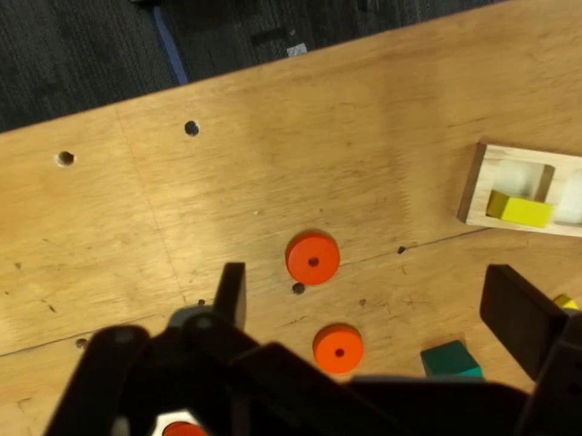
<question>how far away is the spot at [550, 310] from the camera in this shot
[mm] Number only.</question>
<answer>127</answer>
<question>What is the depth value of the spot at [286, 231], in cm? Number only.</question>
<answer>30.4</answer>
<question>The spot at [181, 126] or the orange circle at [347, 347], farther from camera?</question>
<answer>orange circle at [347, 347]</answer>
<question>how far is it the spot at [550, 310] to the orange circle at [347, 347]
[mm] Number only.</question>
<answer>212</answer>
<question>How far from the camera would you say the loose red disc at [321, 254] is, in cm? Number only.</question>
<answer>30.0</answer>
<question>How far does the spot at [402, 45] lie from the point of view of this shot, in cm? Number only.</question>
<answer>27.4</answer>
